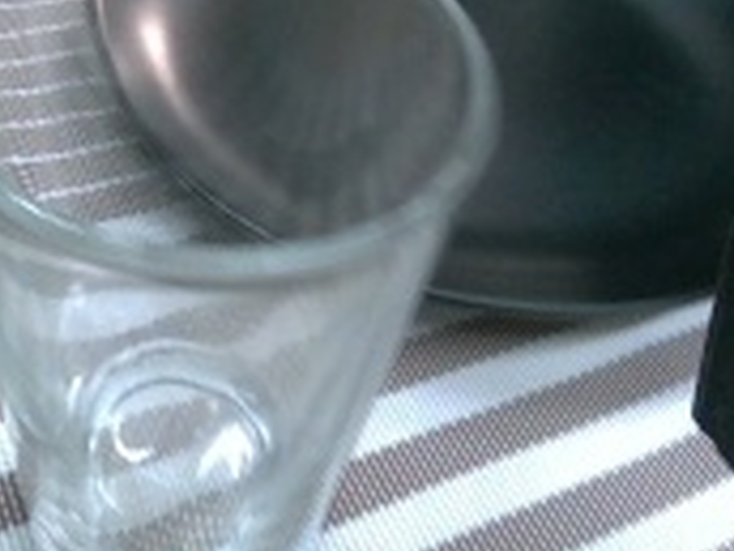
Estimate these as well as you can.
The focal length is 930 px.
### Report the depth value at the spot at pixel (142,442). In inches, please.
About 4.6in from the camera.

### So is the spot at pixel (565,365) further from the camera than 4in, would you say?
Yes.

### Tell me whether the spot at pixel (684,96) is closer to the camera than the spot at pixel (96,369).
No.

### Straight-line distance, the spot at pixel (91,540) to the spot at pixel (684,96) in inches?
8.4in

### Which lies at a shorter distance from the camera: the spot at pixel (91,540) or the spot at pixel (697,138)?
The closer one is the spot at pixel (91,540).

